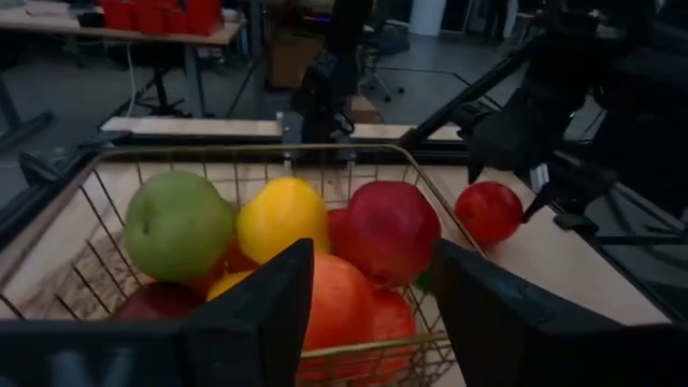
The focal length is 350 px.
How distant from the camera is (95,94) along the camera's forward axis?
298.8 centimetres

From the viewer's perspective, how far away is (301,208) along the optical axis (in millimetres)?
271

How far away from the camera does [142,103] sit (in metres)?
2.68

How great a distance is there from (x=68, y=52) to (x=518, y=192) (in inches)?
184.81

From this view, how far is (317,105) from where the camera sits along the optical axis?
1.806ft

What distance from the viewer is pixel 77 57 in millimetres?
3553

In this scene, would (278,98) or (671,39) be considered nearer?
(671,39)

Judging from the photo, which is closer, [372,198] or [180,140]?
[372,198]

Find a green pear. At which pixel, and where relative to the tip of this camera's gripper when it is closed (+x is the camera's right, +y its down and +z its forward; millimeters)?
(176,224), offset (-126, -1, 127)

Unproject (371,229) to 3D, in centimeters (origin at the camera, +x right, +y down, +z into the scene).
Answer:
(1.7, 2.3, 24.4)

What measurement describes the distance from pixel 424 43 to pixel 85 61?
4.50m

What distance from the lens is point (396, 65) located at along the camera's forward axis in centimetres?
465.9

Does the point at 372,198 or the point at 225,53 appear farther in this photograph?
the point at 225,53

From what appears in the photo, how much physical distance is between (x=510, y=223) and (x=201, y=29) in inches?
80.50

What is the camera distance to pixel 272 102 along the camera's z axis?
2464mm

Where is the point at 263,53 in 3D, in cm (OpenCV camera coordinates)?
(-56.2, -98.1, 236.6)

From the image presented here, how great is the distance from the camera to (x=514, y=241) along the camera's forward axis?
0.47 metres

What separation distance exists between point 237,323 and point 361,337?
0.16 meters
